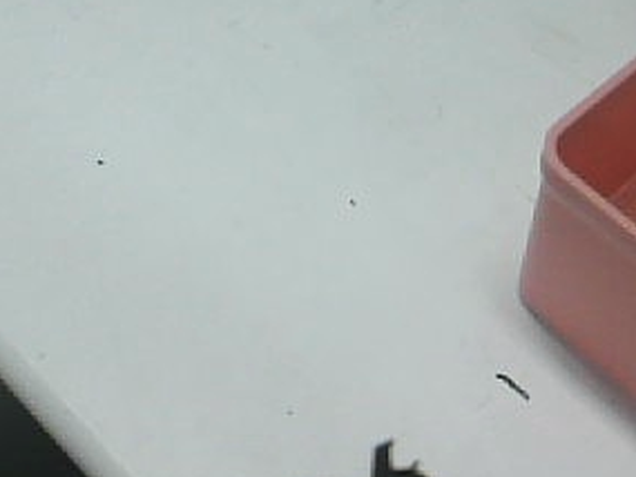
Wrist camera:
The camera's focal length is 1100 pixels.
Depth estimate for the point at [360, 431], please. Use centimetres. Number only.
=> 41.1
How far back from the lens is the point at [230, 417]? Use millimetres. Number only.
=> 412
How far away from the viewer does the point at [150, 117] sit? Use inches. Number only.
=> 18.8
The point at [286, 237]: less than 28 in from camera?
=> Yes.
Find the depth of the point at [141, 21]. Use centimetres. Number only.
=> 50.2
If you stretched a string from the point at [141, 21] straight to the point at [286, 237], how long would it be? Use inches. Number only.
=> 5.1
